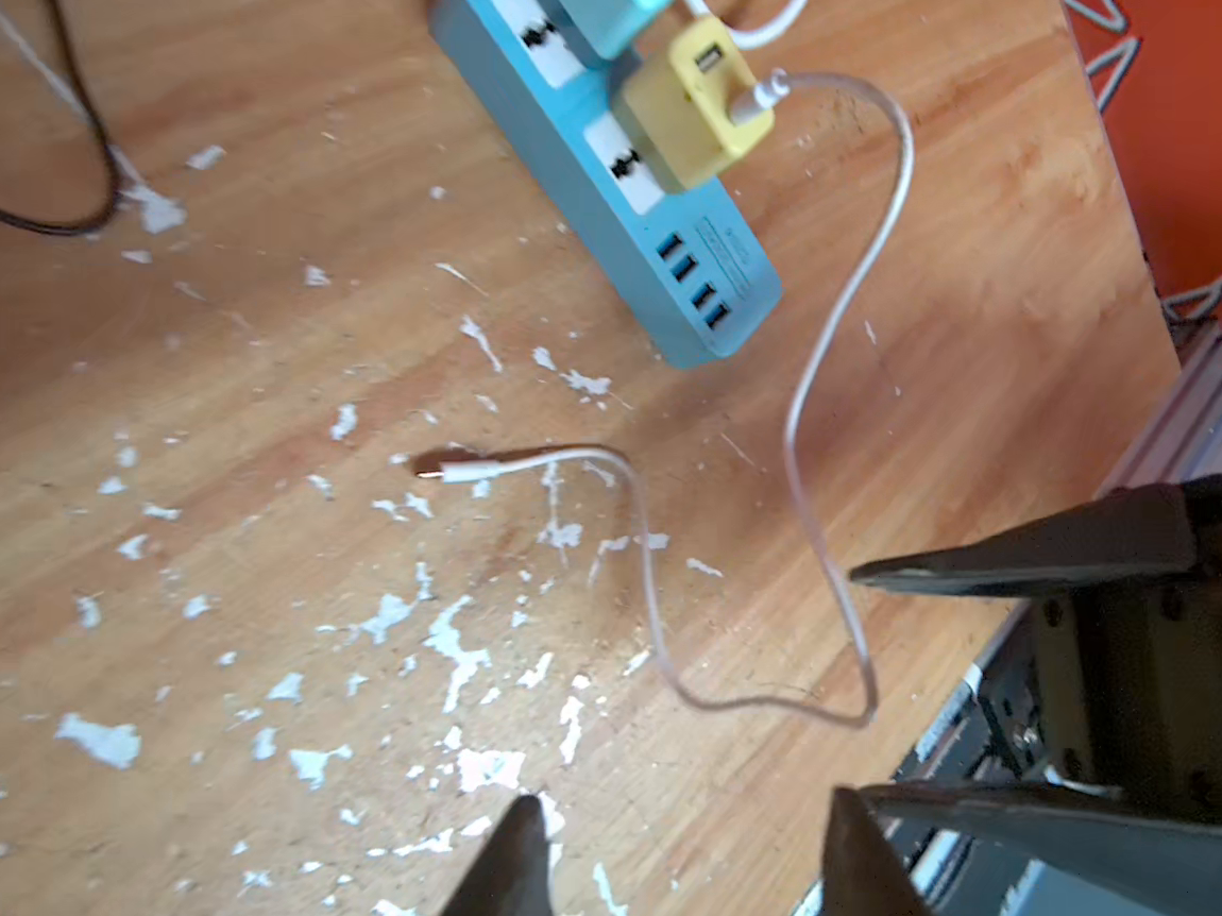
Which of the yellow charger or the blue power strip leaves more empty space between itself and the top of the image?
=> the blue power strip
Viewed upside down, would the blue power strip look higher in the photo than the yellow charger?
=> yes
